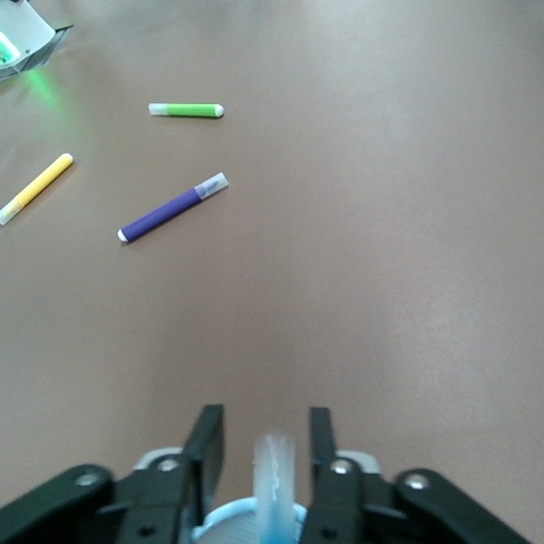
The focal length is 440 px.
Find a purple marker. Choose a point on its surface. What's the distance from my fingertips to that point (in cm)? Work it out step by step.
Where the fingertips would meet: at (268, 433), depth: about 16.4 cm
Purple marker: at (215, 184), depth: about 48.3 cm
Ahead = object depth - fingertip depth = 48.3 - 16.4 = 31.9 cm
Right of the fingertips: about -7.9 cm
Down from the fingertips: about -15.8 cm
Distance = sqrt(ahead^2 + right^2 + down^2) = sqrt(31.9^2 + (-7.9)^2 + (-15.8)^2) = 36.5 cm
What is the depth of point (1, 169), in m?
0.678
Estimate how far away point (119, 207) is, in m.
0.522
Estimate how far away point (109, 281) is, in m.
0.448
